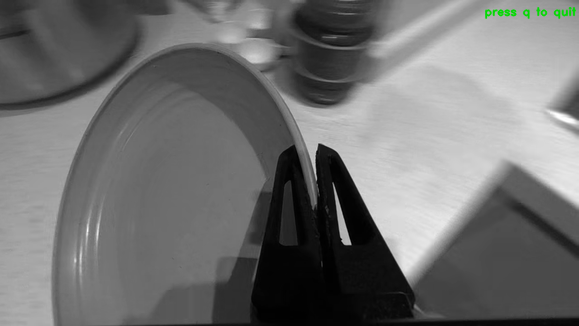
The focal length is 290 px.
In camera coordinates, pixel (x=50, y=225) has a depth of 25.8 cm.
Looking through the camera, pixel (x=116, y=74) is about 36.9 cm away.
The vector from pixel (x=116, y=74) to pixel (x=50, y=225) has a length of 20.2 cm.
